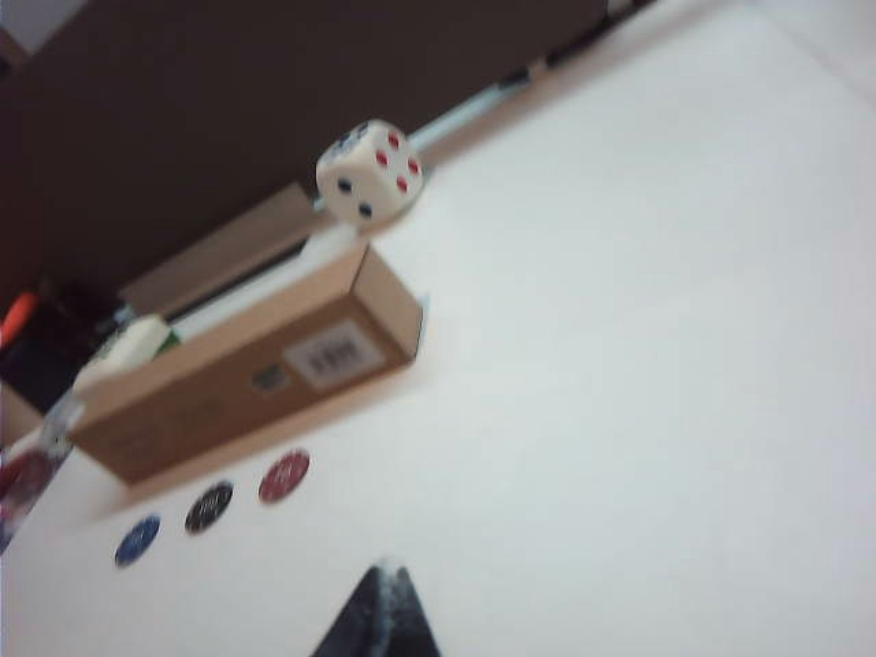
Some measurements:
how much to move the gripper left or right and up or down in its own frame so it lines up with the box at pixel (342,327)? Move 61 mm left and 122 mm down.
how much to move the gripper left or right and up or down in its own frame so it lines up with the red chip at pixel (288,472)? You'd move 94 mm left and 199 mm down.
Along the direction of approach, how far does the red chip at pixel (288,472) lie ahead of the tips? Roughly 220 mm ahead of the tips.
